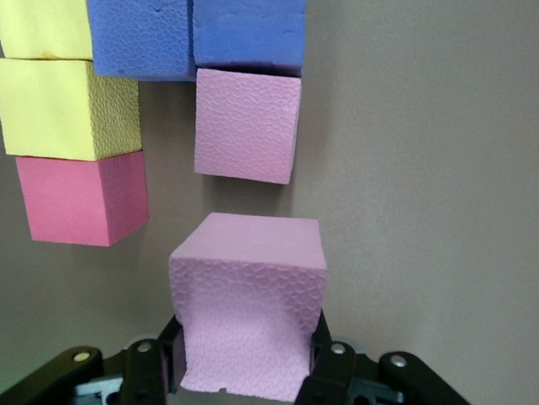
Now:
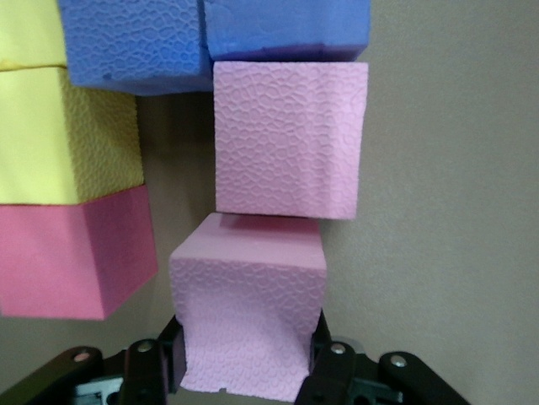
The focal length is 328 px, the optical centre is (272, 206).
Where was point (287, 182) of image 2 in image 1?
[243, 155]
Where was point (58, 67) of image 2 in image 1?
[86, 60]
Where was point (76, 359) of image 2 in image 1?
on the gripper
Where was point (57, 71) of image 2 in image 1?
[85, 63]
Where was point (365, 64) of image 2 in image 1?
[299, 79]
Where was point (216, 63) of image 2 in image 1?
[199, 69]
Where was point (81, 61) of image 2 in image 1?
[103, 58]
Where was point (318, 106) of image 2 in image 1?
[266, 105]
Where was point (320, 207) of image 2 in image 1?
[264, 174]
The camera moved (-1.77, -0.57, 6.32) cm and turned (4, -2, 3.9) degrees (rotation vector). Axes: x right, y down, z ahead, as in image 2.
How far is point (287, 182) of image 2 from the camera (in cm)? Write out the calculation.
In image 1: (243, 155)
Lens distortion: small
Corrected for the turn = (243, 155) rotated by (-4, 2, -3.9) degrees = (252, 180)
Parallax in x = 252 - 287 = -35 px
Pixels from centre = 252 - 272 = -20 px
Depth = (focal length * move right - pixels from centre * move ahead) / parallax = (328 * (-1.77) - (-20) * 6.32) / (-35) = (-580.56 - (-126.4)) / (-35) = -454.16 / (-35) = 13.0 cm
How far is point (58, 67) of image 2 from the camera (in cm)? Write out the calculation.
In image 1: (86, 60)
Lens distortion: small
Corrected for the turn = (86, 60) rotated by (-4, 2, -3.9) degrees = (97, 101)
Parallax in x = 97 - 58 = 39 px
Pixels from centre = 97 - 272 = -175 px
Depth = (focal length * move right - pixels from centre * move ahead) / parallax = (328 * (-1.77) - (-175) * 6.32) / 39 = (-580.56 - (-1106)) / 39 = 525.44 / 39 = 13.5 cm
